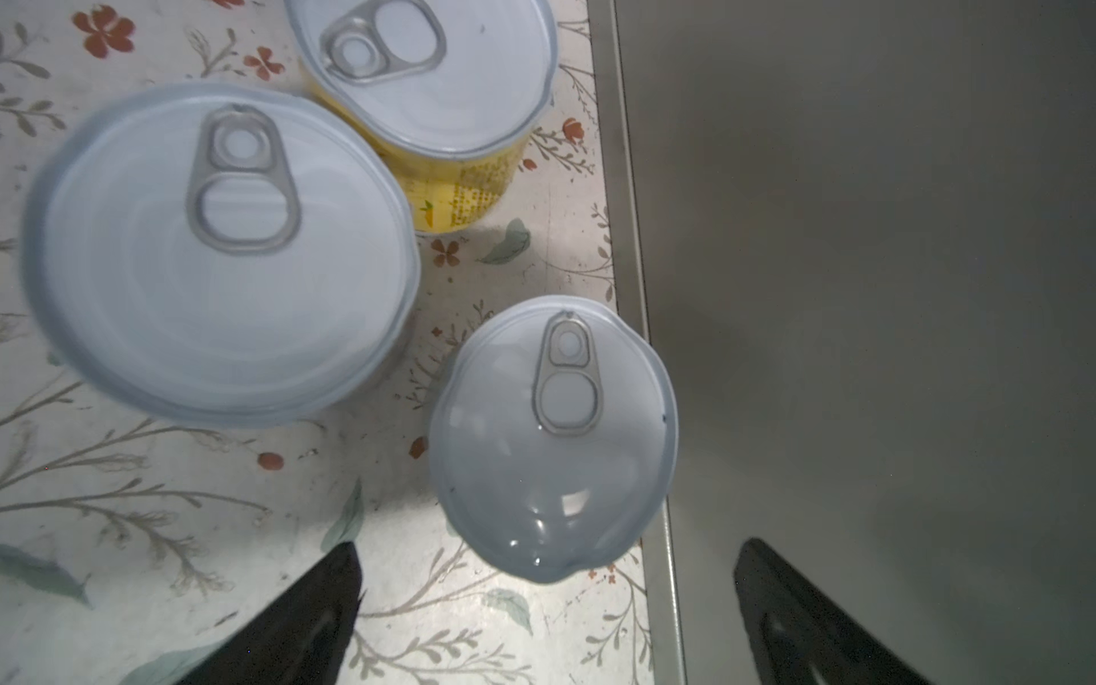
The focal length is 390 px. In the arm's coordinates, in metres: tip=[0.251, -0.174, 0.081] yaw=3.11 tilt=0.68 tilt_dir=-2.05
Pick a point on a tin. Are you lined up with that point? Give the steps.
Tin: pixel (551, 427)
Where the gripper would land if it went straight down: (531, 548)
Gap right in the picture ≈ 0.005 m
Gap up in the picture ≈ 0.030 m
Picture right, in the arm's axes = (cos(yaw), sin(yaw)) = (cos(3.11), sin(3.11)) = (-1.000, 0.032)
Picture up, in the arm's axes = (-sin(yaw), cos(yaw)) = (-0.032, -1.000)
Move = gap right × picture right + gap up × picture up = 0.005 × (-1.000, 0.032) + 0.030 × (-0.032, -1.000) = (-0.006, -0.030) m
New position = tip + move = (0.251, -0.174) + (-0.006, -0.030) = (0.245, -0.204) m
Length of the move = √((-0.006)² + (-0.030)²) = 0.031 m
Lined up (within 0.02 m)? 0.031 ≥ 0.02, so no
